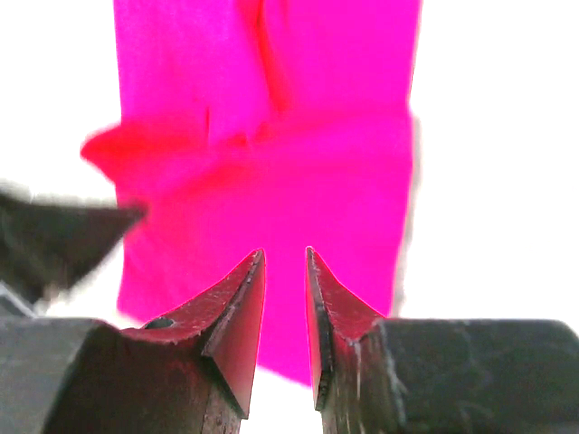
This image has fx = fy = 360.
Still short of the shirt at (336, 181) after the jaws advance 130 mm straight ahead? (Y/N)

N.

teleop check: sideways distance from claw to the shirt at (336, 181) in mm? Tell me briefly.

Best guess: 30 mm to the right.

